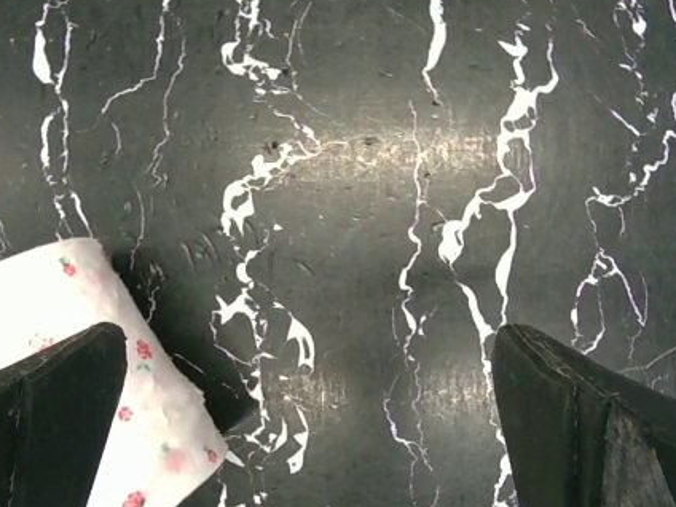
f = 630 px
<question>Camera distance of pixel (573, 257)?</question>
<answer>296 mm</answer>
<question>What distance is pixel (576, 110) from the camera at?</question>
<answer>293 mm</answer>
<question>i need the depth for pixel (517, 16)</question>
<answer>294 mm</answer>
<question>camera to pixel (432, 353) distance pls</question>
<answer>305 mm</answer>
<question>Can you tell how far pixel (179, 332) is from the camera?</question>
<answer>318 mm</answer>
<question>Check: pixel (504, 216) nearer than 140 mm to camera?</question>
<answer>no</answer>
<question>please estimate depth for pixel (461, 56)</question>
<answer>297 mm</answer>
